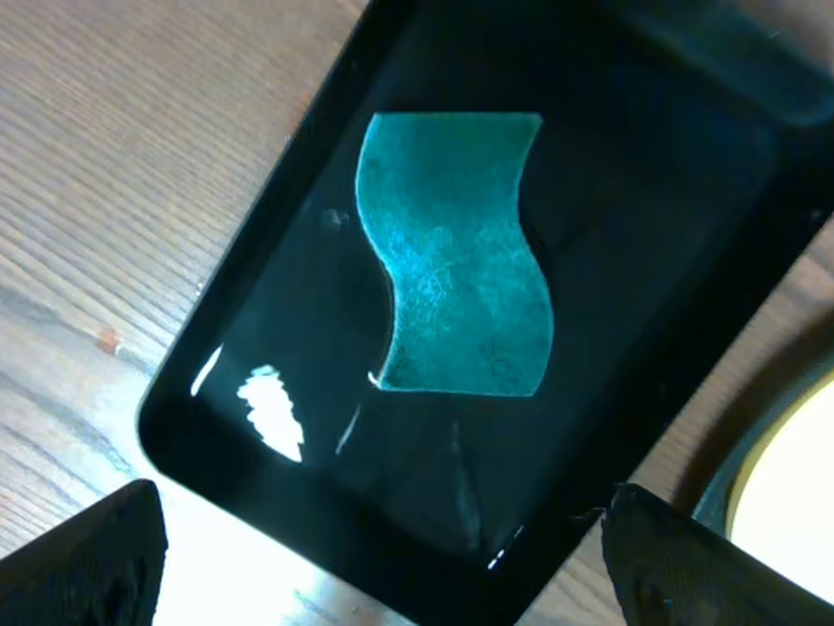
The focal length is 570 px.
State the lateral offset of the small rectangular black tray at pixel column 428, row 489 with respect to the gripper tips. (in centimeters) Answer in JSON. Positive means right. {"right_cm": 2.2}
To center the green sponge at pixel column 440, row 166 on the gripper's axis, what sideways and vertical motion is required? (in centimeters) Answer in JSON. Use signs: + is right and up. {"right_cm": 2.3, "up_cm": 2.6}
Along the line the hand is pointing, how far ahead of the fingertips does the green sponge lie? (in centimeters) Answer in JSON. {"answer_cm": 15.7}
